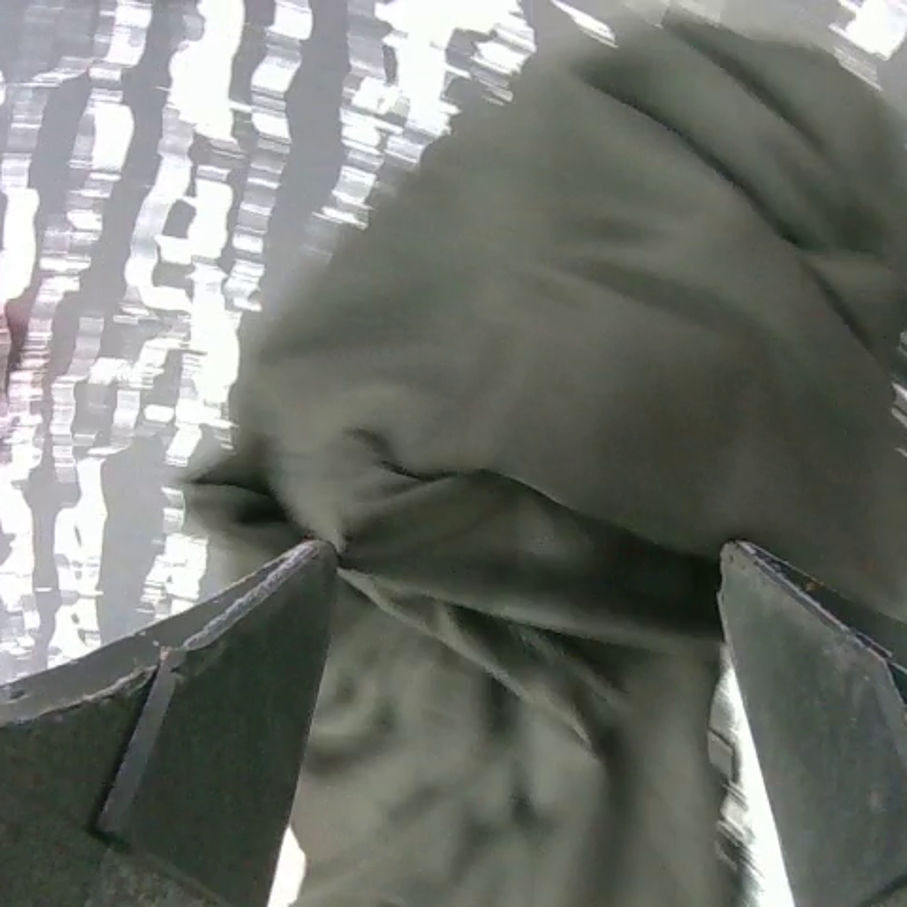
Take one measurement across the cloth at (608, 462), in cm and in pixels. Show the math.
Actual span: about 17.7 cm
Endpoints: (220, 462), (900, 462)
Span in the image = 900 - 220 = 680 px
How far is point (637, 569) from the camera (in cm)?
16.5
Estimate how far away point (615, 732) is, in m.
0.192
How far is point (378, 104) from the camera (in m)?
0.255
